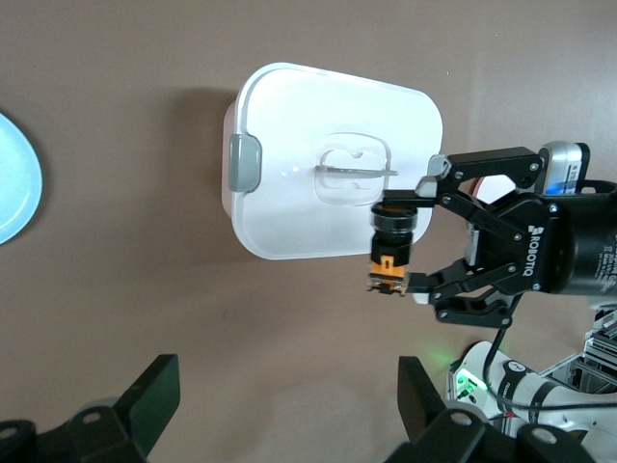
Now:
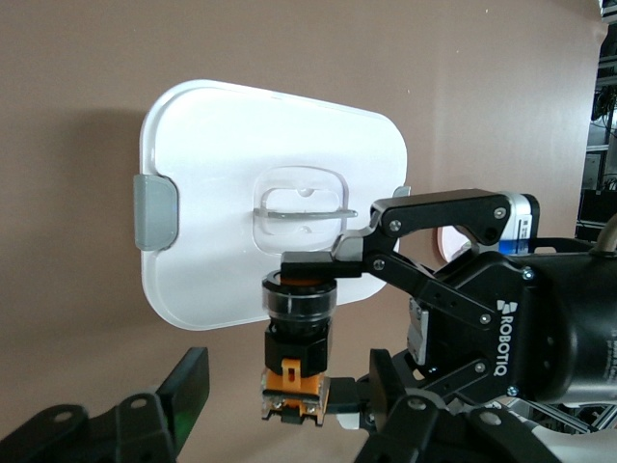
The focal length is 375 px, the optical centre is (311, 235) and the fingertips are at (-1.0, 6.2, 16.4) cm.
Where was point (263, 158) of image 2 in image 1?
[324, 125]
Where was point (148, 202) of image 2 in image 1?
[241, 155]
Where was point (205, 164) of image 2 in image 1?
[282, 128]
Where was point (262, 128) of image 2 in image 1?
[325, 101]
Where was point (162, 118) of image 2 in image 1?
[253, 91]
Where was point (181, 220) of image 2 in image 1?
[263, 171]
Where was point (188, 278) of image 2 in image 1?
[266, 216]
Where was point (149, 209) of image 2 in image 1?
[241, 161]
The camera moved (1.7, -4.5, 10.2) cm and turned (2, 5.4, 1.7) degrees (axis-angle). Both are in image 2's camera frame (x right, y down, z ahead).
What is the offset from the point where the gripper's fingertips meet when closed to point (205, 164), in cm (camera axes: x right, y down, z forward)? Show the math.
Match in image 1: (282, 128)
Lens distortion: small
With the camera's turn undone = (282, 128) rotated by (-2, -5.4, -1.7) degrees = (244, 142)
Shift in x = 244 − 205 = 39 px
Pixels from centre = 244 − 311 = -67 px
Depth = (focal length × move right − pixels from centre × move ahead) ÷ shift = (375 × 1.7 − (-67) × 10.2) ÷ 39 = (637.5 − (-683.4)) ÷ 39 = 1320.9 ÷ 39 = 33.9 cm
Right of the camera = (x − centre x) × depth ÷ focal length = (205 − 311) × 33.9 ÷ 375 = -9.6 cm
Down from the camera = (y − centre y) × depth ÷ focal length = (164 − 235) × 33.9 ÷ 375 = -6.4 cm
Offset = (right, down, depth) − fingertips = (-9.6, -6.4, 33.9) − (-1.0, 6.2, 16.4) = (-8.6, -12.6, 17.5) cm
Is that point where the fingertips would close? no
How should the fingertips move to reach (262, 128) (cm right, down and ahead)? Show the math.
Match in image 1: (325, 101)
Lens distortion: small
With the camera's turn undone = (325, 101) rotated by (-2, -5.4, -1.7) degrees = (286, 116)
Shift in x = 286 − 262 = 24 px
Pixels from centre = 286 − 311 = -25 px
Depth = (focal length × move right − pixels from centre × move ahead) ÷ shift = (375 × 1.7 − (-25) × 10.2) ÷ 24 = (637.5 − (-255)) ÷ 24 = 892.5 ÷ 24 = 37.2 cm
Right of the camera = (x − centre x) × depth ÷ focal length = (262 − 311) × 37.2 ÷ 375 = -4.9 cm
Down from the camera = (y − centre y) × depth ÷ focal length = (128 − 235) × 37.2 ÷ 375 = -10.6 cm
Offset = (right, down, depth) − fingertips = (-4.9, -10.6, 37.2) − (-1.0, 6.2, 16.4) = (-3.9, -16.8, 20.8) cm
Is that point where the fingertips would close? no
